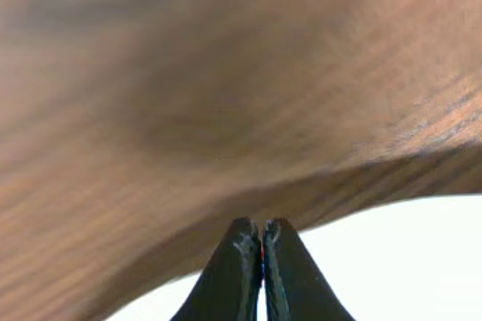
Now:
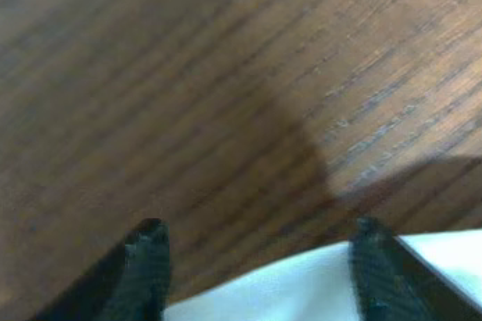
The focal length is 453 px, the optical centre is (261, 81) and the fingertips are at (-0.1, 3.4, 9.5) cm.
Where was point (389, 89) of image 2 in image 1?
[460, 102]
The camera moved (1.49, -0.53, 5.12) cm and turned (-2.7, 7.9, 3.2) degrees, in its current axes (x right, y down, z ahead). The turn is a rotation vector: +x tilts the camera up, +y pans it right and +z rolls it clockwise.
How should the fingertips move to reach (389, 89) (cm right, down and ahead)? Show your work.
Same point in image 1: (460, 102)
Lens distortion: small
Without the rotation = (460, 102) rotated by (2.7, -7.9, -3.2) degrees = (389, 71)
Disparity in y = 71 − 89 = -18 px
Pixels from centre = 71 − 81 = -10 px
Depth = (focal length × move down − pixels from centre × move ahead) ÷ disparity = (453 × (-0.53) − (-10) × 5.12) ÷ (-18) = (-240.09 − (-51.2)) ÷ (-18) = -188.89 ÷ (-18) = 10.5 cm
Right of the camera = (x − centre x) × depth ÷ focal length = (389 − 261) × 10.5 ÷ 453 = 3.0 cm
Down from the camera = (y − centre y) × depth ÷ focal length = (89 − 81) × 10.5 ÷ 453 = 0.2 cm
From the fingertips = (right, down, depth) − fingertips = (3.0, 0.2, 10.5) − (-0.1, 3.4, 9.5) = (3.1, -3.2, 1.0) cm
Between the fingers? no
